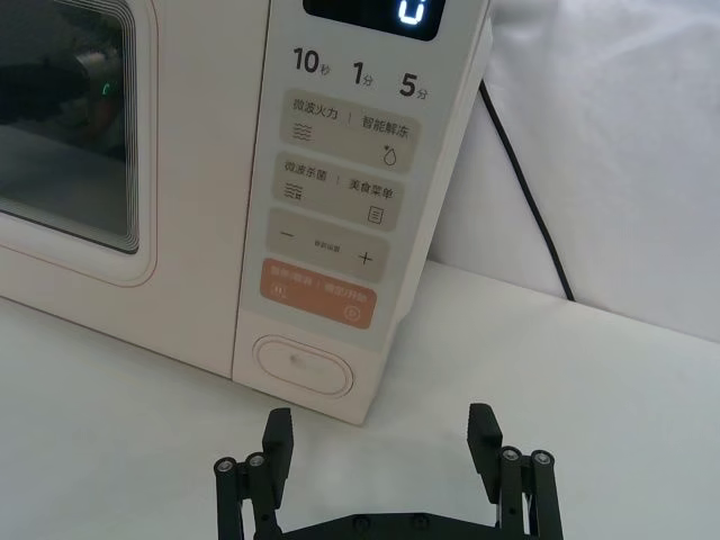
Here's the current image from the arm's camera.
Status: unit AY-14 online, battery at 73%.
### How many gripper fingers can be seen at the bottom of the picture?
There are two gripper fingers.

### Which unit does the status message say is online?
Unit AY-14.

### The button at (302, 367) is how far from the camera? (Unit: inches)
9.5

### Determine the distance from the button at (302, 367) to point (138, 480). (Unit: inches)
3.6

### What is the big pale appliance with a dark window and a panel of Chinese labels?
It is a microwave oven.

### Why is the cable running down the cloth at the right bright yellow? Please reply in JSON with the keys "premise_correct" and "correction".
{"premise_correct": false, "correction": "The cable at the right is black, not bright yellow."}

